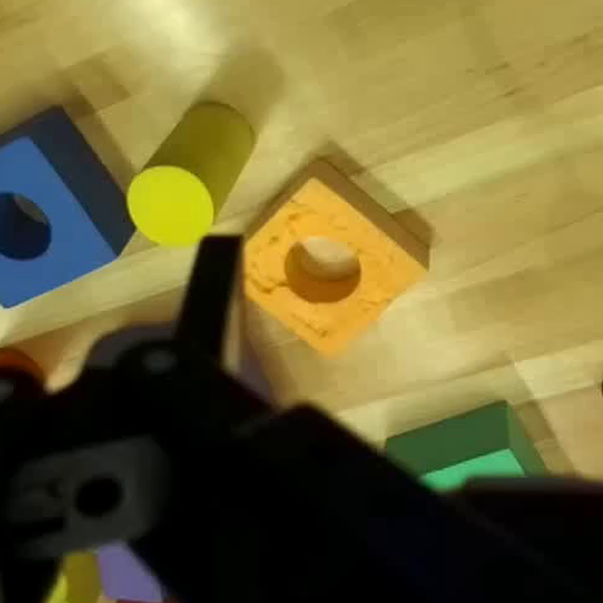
Is it the tan square block at (319, 306) or the yellow cylindrical block at (177, 193) that's farther from the camera?
tan square block
The yellow cylindrical block at (177, 193) — how wide is it in reality? Give it in mm. Digits only.
37
please estimate depth for the green block at (472, 445)
Give it in mm. Digits only.
469
How broad is the tan square block at (319, 306)? Give it in mm. Digits only.
75
Say the depth of the blue square block at (30, 242). Give it in mm. Digits only.
463
